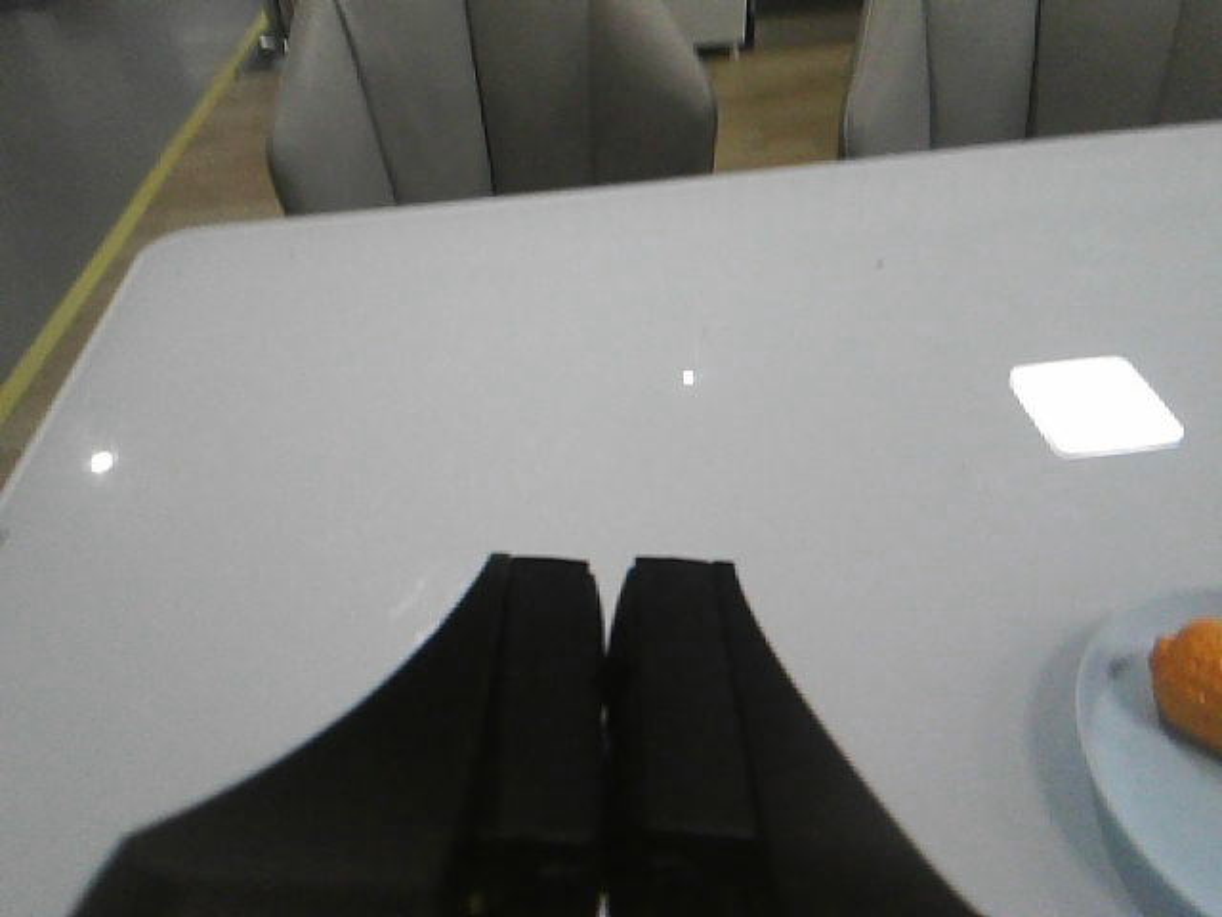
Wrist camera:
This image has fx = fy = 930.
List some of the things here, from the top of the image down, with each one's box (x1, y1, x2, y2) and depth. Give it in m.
1. gray chair: [269, 0, 716, 214], 1.029 m
2. gray chair: [842, 0, 1222, 157], 0.993 m
3. light blue plate: [1075, 592, 1222, 917], 0.391 m

